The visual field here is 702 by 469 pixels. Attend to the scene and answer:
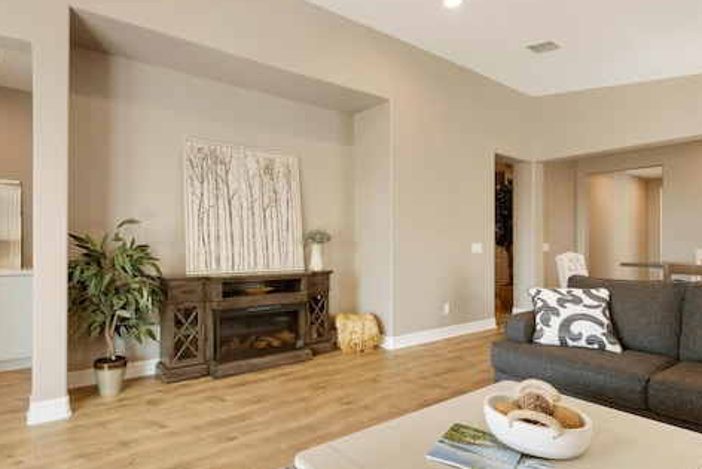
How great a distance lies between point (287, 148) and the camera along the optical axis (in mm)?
4368

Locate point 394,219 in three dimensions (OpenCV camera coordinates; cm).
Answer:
(45, -16, 457)

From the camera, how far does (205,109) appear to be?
3781 mm

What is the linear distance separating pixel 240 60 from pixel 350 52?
1.24 m

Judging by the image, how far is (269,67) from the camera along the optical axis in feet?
11.7

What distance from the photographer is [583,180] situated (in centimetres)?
748

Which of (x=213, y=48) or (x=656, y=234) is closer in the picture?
(x=213, y=48)

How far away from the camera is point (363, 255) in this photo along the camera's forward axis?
4828mm

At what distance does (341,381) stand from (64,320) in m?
2.12

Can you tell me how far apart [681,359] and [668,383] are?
556 mm

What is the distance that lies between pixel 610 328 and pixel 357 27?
11.3ft

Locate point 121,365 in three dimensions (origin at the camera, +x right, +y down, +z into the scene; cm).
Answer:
(-174, 99, 289)

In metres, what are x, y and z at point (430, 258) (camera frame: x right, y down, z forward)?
(0.91, 0.28, 4.96)

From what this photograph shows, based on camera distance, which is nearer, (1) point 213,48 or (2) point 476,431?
(2) point 476,431

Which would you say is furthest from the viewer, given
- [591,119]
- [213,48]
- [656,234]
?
[656,234]

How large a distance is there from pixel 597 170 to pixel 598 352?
5.47 metres

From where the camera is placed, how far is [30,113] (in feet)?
13.0

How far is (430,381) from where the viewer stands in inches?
137

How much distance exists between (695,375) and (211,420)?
8.79 feet

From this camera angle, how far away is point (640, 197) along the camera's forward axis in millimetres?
9188

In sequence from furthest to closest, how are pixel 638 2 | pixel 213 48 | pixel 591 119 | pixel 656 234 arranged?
pixel 656 234 → pixel 591 119 → pixel 638 2 → pixel 213 48

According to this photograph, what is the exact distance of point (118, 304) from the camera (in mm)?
2853

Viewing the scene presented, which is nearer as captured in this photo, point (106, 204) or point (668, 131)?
point (106, 204)
